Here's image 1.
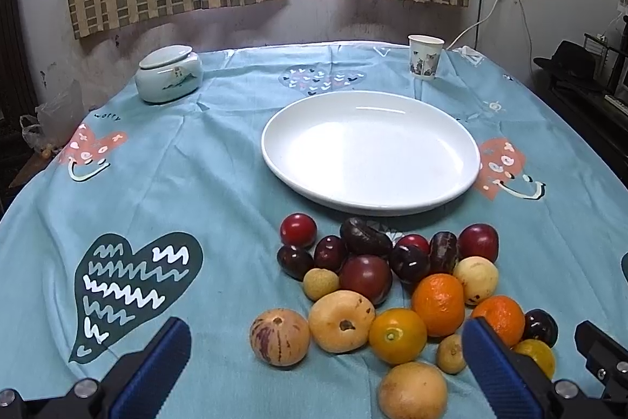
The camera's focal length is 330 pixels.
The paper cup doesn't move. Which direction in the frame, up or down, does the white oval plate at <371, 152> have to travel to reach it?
up
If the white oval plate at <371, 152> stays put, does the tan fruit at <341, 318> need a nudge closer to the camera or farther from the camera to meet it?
farther
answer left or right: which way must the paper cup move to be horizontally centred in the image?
left
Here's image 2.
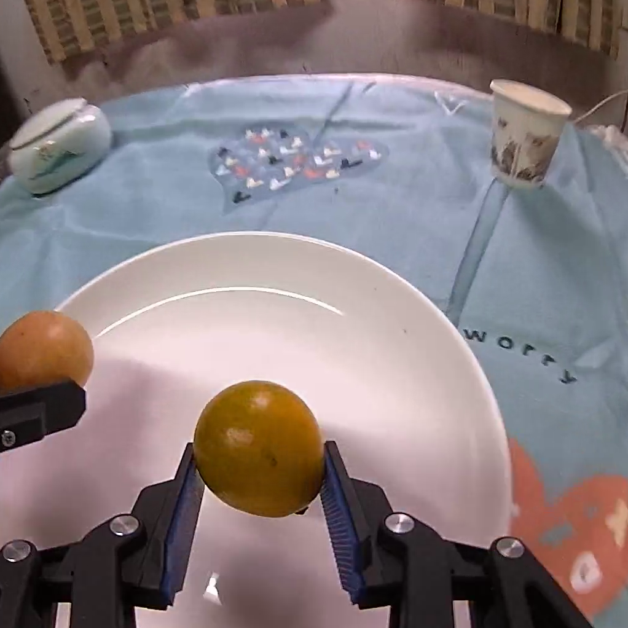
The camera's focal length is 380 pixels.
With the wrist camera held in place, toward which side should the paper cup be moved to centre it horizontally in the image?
left
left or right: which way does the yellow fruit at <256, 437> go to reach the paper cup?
right
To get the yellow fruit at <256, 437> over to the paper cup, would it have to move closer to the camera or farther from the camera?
farther
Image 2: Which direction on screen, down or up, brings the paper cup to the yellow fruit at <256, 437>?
down
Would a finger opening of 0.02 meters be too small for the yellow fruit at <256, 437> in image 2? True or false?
True.
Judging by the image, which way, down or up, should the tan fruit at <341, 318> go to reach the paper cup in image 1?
up
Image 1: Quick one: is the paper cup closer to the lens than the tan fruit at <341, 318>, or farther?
farther
